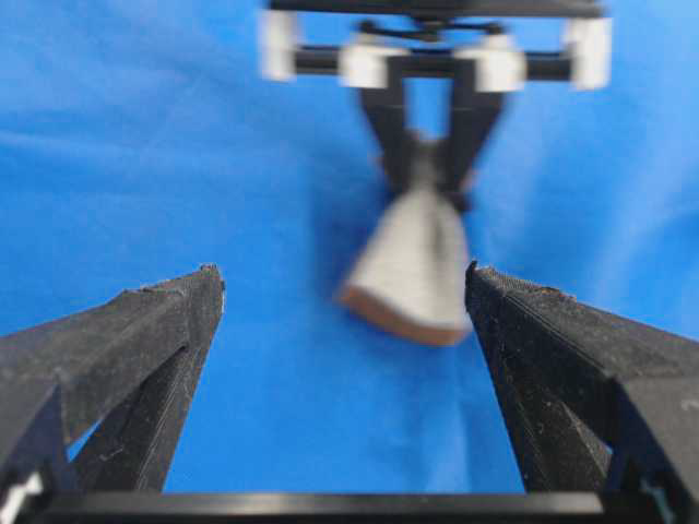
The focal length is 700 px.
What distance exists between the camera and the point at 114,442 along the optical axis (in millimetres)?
129

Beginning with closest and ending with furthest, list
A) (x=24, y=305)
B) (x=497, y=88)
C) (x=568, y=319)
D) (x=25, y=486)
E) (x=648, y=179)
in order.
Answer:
(x=25, y=486), (x=568, y=319), (x=497, y=88), (x=24, y=305), (x=648, y=179)

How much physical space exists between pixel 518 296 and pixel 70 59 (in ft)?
1.07

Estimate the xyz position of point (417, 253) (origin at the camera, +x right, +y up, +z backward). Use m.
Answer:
(0.036, 0.002, -0.311)

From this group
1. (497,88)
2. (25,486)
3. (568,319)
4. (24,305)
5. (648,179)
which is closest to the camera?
(25,486)

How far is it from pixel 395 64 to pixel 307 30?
14.6 cm

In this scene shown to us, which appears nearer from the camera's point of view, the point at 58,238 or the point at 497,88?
the point at 497,88

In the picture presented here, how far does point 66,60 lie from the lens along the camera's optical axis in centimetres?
37.9

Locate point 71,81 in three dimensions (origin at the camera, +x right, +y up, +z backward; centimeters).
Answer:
(-14.3, 9.5, -37.3)

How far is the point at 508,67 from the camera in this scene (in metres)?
0.28

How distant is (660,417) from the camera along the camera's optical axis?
88 millimetres

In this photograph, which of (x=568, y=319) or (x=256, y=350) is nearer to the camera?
(x=568, y=319)

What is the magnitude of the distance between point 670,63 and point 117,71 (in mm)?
332

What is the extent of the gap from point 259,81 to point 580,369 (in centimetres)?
31.8

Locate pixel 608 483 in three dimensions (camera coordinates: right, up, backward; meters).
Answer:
(0.037, -0.031, -0.095)

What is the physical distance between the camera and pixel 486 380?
12.57 inches

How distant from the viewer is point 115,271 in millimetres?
327

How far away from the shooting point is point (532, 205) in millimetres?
366

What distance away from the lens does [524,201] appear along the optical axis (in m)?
0.37

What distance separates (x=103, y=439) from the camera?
0.427ft

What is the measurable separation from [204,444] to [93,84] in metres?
0.20

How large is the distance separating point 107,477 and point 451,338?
20.8 centimetres
